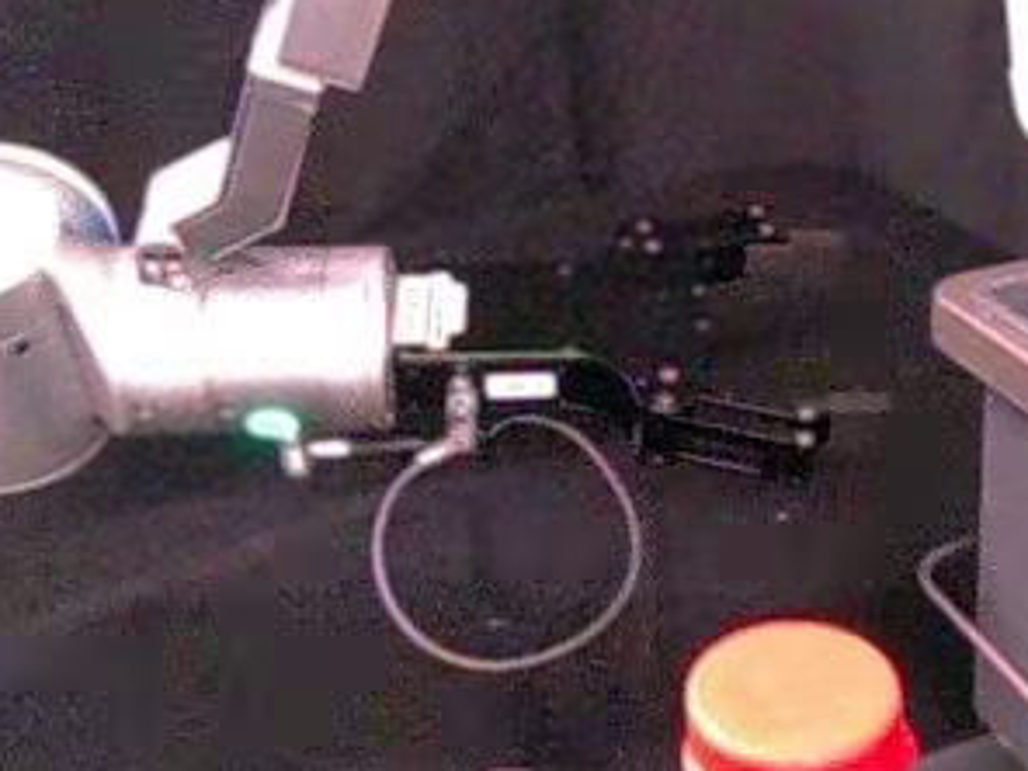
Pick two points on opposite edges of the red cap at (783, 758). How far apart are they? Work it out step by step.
Physical span ≈ 3.0 cm
Edge pixels: (682, 758), (915, 758)
Span in pixels = 915 - 682 = 233 px
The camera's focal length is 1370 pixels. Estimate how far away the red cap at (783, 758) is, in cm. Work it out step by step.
Distance = focal length × physical span / span in pixels = 1370 × 3.0 / 233 = 17.6 cm
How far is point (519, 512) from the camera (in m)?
0.537
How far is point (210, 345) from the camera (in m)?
0.385
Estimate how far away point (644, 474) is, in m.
0.563
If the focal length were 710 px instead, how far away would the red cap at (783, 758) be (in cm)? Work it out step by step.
Distance = focal length × physical span / span in pixels = 710 × 3.0 / 233 = 9.1 cm
